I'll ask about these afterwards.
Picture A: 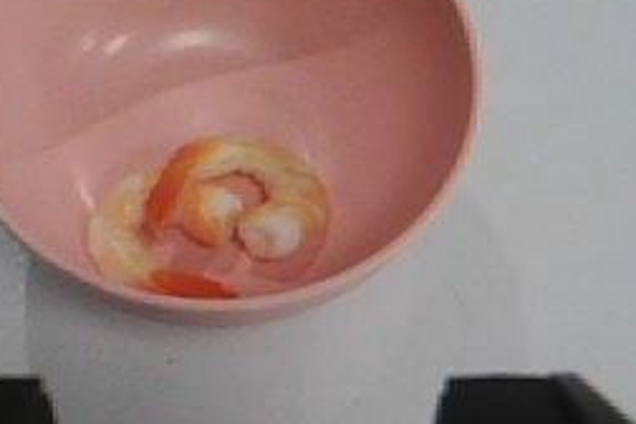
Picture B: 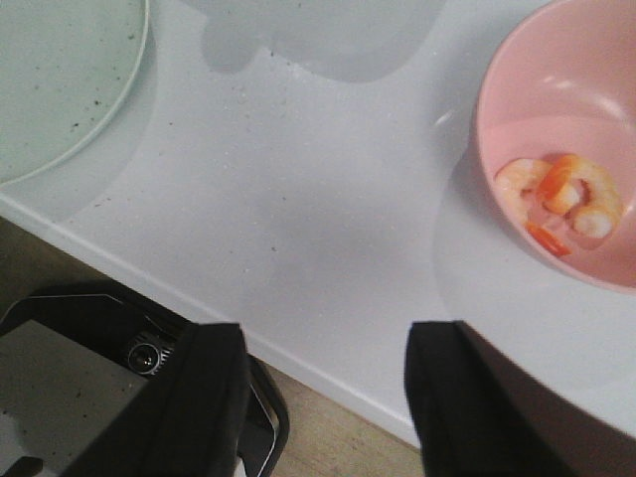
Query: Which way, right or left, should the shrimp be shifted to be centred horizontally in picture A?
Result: right
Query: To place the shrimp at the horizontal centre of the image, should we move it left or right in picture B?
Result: left
